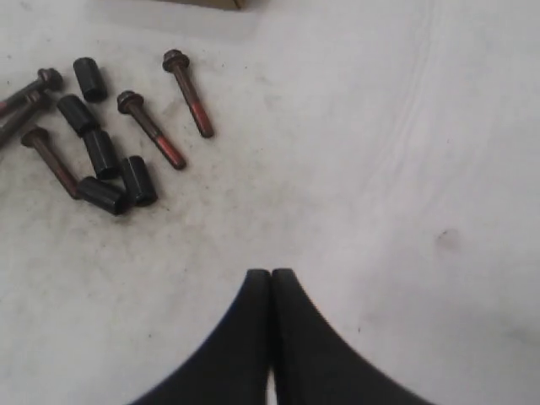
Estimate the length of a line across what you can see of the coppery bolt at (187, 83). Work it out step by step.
Actual size ≈ 6.8 cm
Edges: (168, 51), (213, 128)
Size in the image = sqrt((213 - 168)^2 + (128 - 51)^2) = 89 px
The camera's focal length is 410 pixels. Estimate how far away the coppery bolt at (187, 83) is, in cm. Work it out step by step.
Depth = focal length * actual size / size in the image = 410 * 6.8 / 89 = 31.3 cm
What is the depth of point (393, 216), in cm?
25.4
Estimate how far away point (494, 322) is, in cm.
22.6
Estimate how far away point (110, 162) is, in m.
0.295
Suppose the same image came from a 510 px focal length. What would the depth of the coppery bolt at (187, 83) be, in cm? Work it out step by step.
Depth = focal length * actual size / size in the image = 510 * 6.8 / 89 = 39.0 cm
